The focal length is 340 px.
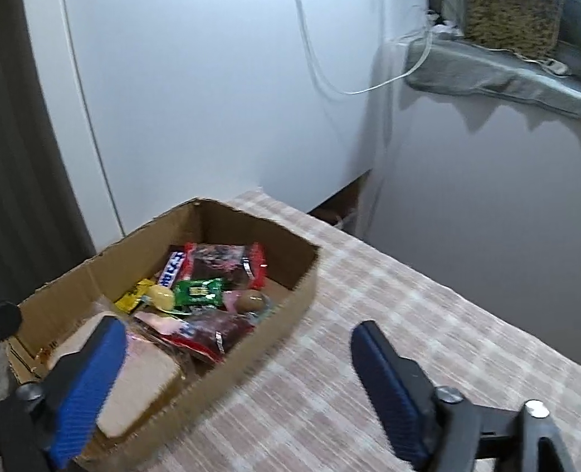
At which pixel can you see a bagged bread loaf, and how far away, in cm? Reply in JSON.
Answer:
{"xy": [133, 387], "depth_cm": 20.7}

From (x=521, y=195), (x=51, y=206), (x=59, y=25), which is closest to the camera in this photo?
(x=59, y=25)

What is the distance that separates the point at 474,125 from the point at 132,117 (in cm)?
62.4

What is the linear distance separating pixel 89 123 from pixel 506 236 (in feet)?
2.562

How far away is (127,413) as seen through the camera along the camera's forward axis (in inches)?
7.54

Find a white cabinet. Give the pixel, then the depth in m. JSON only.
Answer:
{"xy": [205, 75], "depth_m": 0.372}

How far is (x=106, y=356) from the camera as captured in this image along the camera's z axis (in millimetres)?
84

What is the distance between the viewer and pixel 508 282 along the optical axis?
0.689 metres

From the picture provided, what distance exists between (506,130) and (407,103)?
228mm

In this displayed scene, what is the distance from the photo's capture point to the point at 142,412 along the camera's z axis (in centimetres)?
19.5

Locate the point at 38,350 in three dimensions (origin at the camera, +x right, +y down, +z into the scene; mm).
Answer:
(-233, 112, 246)

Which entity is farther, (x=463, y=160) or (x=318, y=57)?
(x=463, y=160)

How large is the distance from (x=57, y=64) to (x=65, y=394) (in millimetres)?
296

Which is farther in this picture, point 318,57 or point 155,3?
point 318,57

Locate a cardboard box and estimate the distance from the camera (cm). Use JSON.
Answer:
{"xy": [261, 342], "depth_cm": 25.1}

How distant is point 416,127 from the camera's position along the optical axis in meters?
0.703

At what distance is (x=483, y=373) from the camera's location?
10.30 inches

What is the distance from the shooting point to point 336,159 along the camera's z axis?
0.688m

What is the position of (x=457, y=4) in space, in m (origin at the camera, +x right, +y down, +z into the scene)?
(0.657, -0.830, 0.948)

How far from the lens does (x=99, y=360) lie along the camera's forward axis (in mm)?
80
